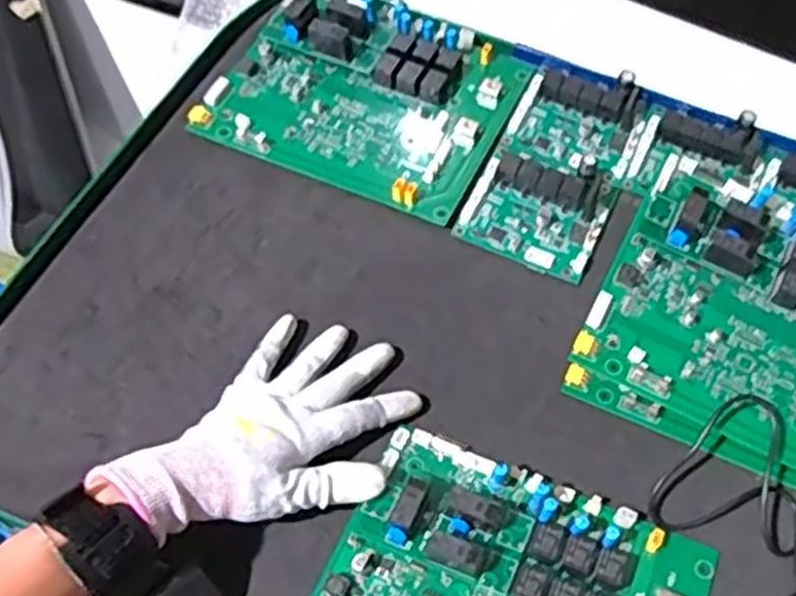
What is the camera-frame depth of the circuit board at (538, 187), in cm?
58.2
